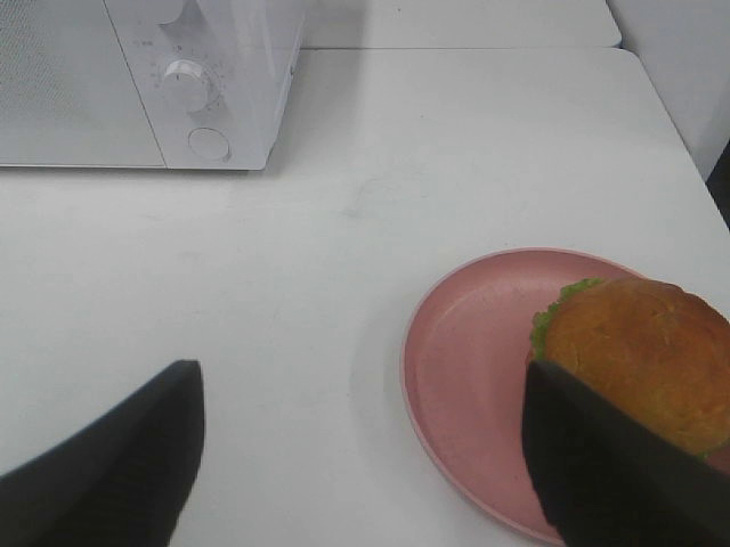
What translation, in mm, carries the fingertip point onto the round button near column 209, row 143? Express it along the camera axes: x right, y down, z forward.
(-137, -128, 382)
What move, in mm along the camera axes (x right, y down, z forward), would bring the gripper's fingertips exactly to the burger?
(142, 15, 169)
